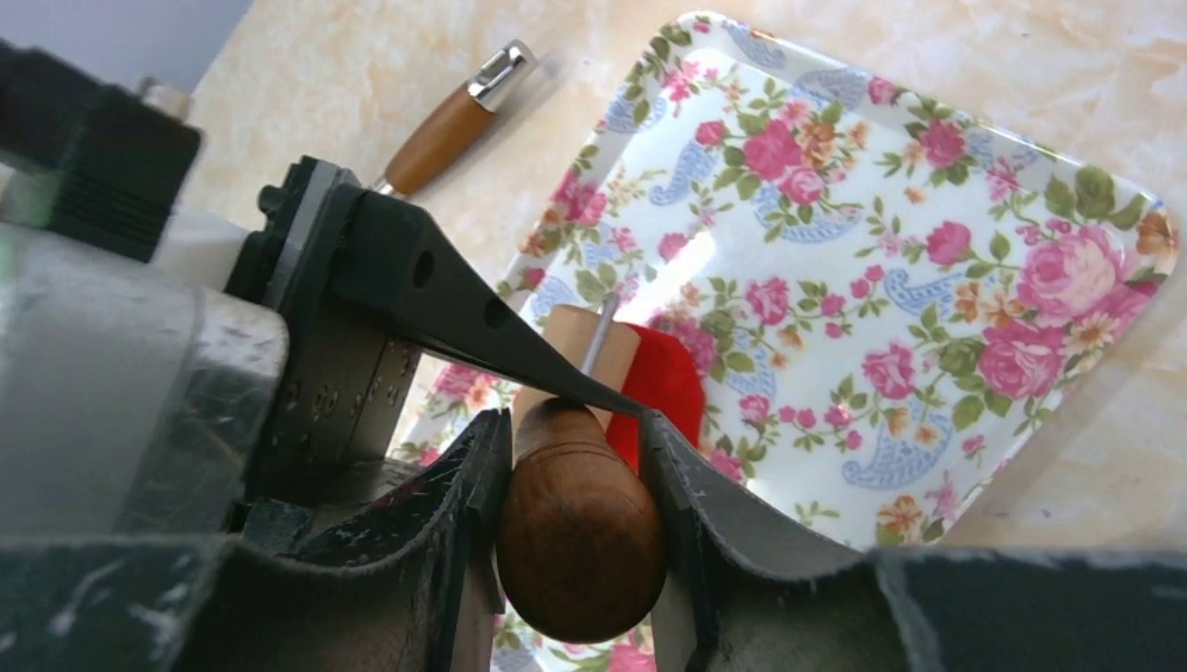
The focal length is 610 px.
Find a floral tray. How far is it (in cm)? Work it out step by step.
Position in the image: (892, 266)
Edge pixels: (602, 121), (1052, 408)
Size in pixels = √((1052 − 602)² + (408 − 121)²) = 534 px
Actual size ≈ 21.3 cm
Distance = focal length × actual size ÷ size in pixels = 610 × 21.3 ÷ 534 = 24.3 cm
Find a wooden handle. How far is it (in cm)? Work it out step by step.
Position in the image: (459, 119)
Edge pixels: (419, 127), (453, 161)
Size in pixels = √((453 − 419)² + (161 − 127)²) = 48 px
Actual size ≈ 2.6 cm
Distance = focal length × actual size ÷ size in pixels = 610 × 2.6 ÷ 48 = 33.0 cm
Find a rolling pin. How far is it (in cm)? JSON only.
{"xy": [578, 542], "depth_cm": 9.5}
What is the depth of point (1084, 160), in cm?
20.3
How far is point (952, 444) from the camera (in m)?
0.210
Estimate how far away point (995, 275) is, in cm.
20.9
